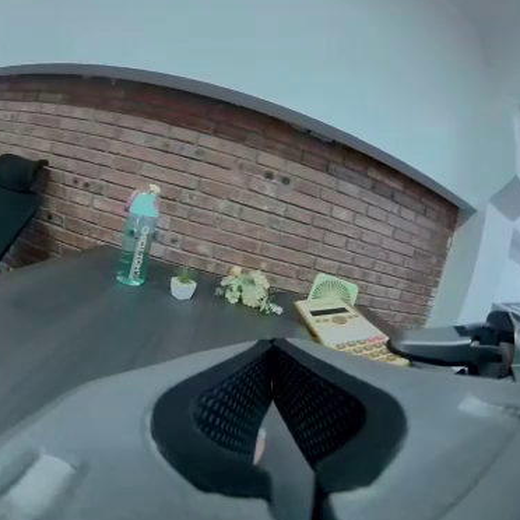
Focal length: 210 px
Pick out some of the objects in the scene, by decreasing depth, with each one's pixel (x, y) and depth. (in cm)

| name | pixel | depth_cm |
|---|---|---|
| white flower bunch | [249, 287] | 62.9 |
| green plastic fan | [325, 285] | 62.7 |
| small potted plant | [183, 284] | 53.3 |
| teal water bottle | [143, 207] | 48.6 |

